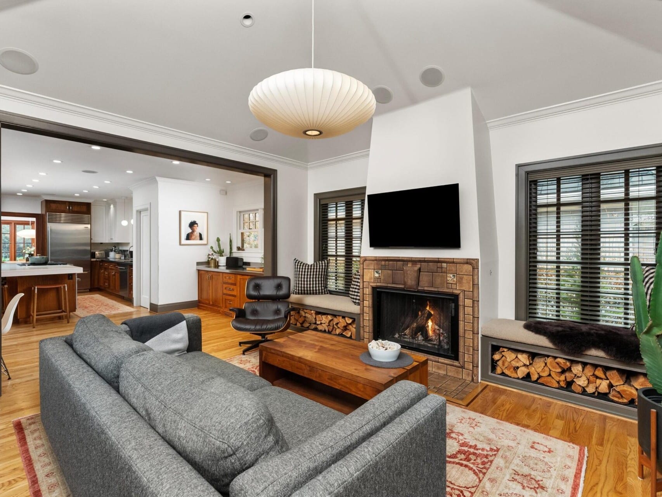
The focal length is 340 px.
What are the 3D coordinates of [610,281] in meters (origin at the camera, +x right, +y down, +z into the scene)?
(2.48, 0.29, 3.03)

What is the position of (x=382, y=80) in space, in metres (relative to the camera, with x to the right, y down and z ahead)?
(0.49, -1.59, 3.24)

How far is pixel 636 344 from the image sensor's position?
245 cm

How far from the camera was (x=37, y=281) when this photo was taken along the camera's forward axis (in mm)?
5527

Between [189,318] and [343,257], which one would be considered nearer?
[189,318]

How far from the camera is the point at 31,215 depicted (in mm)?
9148

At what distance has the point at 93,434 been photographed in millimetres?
1162

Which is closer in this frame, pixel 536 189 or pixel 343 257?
pixel 536 189

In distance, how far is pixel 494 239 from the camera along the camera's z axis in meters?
3.50

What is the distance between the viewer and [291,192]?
204 inches

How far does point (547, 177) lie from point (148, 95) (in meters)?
3.91

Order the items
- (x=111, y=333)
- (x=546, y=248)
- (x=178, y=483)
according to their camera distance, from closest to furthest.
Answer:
(x=178, y=483), (x=111, y=333), (x=546, y=248)

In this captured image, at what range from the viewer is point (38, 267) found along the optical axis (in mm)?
5523

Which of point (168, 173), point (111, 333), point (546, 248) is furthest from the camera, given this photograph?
point (168, 173)

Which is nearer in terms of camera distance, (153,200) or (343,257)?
(343,257)

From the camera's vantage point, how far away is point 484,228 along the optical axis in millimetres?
3232

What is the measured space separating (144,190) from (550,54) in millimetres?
6830

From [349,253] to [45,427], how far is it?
3.65 m

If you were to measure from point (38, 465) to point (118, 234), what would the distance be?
8.77 meters

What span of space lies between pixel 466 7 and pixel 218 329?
4.80 meters

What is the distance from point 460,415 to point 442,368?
82 cm

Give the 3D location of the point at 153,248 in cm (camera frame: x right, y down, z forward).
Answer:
(-334, 0, 645)

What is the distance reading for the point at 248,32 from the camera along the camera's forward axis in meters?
2.75
